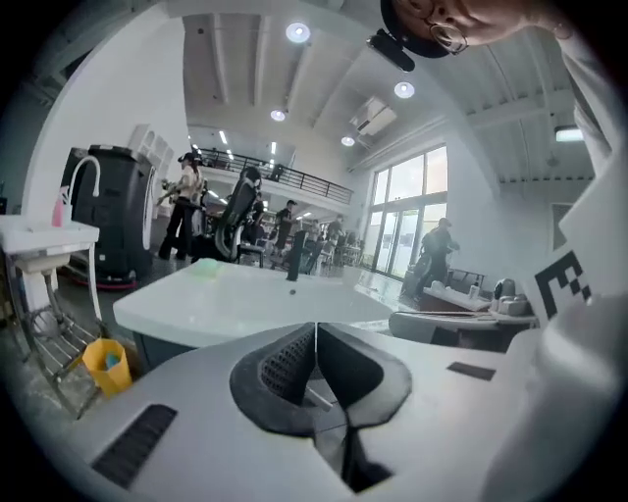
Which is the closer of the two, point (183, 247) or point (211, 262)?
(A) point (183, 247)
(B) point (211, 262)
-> B
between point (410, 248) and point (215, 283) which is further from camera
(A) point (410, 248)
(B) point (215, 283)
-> A
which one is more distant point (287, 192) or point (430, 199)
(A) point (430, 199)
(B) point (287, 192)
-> B
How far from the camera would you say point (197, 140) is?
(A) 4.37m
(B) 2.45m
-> A
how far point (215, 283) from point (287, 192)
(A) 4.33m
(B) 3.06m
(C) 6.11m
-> C
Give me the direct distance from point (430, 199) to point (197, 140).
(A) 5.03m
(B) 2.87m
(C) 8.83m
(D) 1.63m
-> C
